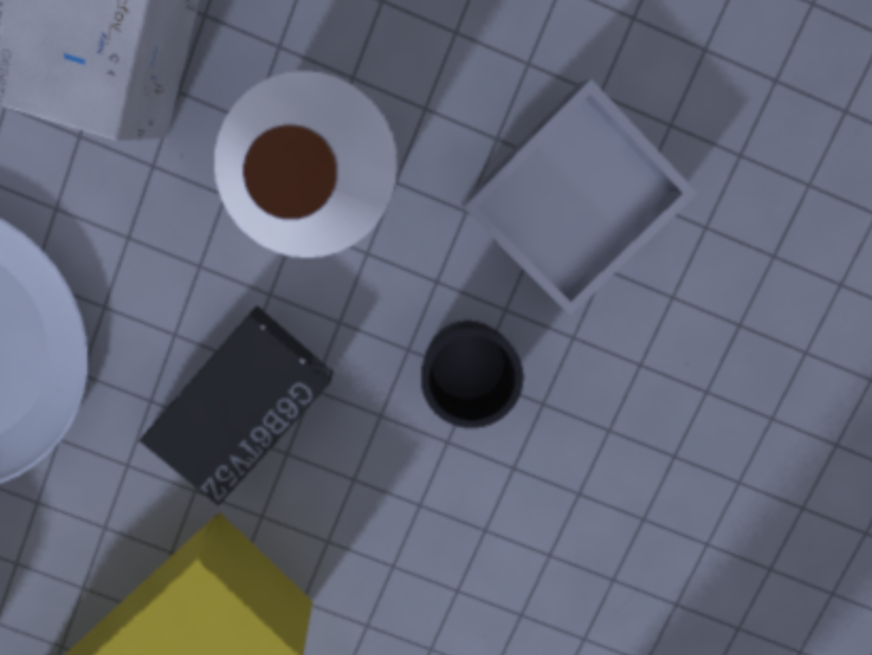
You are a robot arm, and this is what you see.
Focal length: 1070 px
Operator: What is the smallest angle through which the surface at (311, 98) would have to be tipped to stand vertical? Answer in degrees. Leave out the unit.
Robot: 28
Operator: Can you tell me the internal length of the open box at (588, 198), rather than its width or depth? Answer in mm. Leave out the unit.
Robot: 74
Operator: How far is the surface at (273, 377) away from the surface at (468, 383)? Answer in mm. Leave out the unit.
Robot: 104
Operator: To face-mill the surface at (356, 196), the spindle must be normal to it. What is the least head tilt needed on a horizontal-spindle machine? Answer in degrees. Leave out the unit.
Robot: 28
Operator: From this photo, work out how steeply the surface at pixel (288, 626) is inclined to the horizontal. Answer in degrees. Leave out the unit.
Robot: 89
